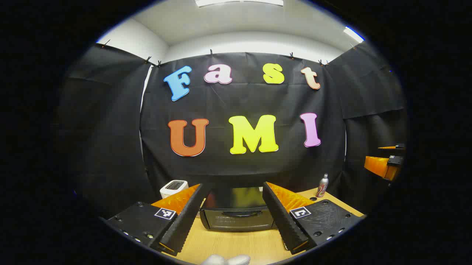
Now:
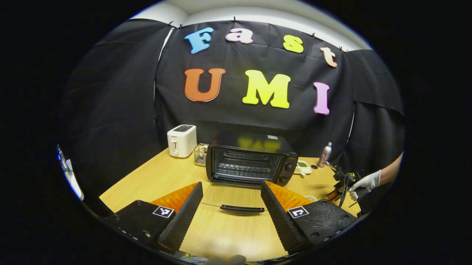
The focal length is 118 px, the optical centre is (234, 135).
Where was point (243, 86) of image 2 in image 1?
[228, 136]
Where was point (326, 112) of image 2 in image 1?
[318, 142]
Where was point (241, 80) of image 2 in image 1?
[226, 130]
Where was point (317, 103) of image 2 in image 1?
[307, 136]
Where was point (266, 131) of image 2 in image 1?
[259, 178]
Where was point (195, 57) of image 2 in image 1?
[176, 105]
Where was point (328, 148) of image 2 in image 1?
[324, 179]
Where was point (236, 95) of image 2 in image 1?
[223, 146]
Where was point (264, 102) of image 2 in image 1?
[252, 150]
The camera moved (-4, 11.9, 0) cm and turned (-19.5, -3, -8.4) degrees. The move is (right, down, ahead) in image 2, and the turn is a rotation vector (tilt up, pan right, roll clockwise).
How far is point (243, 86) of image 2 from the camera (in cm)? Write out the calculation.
Same point in image 1: (228, 136)
Lens distortion: too large to triangulate
Depth by eye ≈ 73.1 cm
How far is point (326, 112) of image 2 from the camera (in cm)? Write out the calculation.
Same point in image 1: (318, 142)
Lens distortion: too large to triangulate
Depth by eye ≈ 69.6 cm
